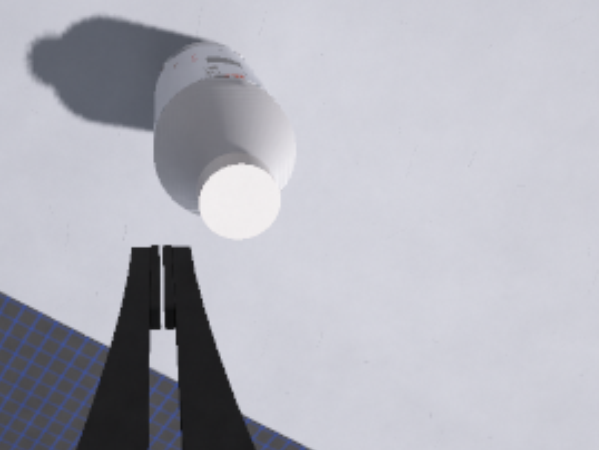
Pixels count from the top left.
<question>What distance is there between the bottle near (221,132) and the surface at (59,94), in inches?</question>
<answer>6.9 inches</answer>
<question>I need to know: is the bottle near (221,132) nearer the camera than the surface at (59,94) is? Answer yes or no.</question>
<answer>yes</answer>
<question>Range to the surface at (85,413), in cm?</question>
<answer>141.0 centimeters</answer>
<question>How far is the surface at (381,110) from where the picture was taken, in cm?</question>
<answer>41.3 centimeters</answer>
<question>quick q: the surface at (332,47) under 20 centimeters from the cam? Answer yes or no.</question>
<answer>no</answer>
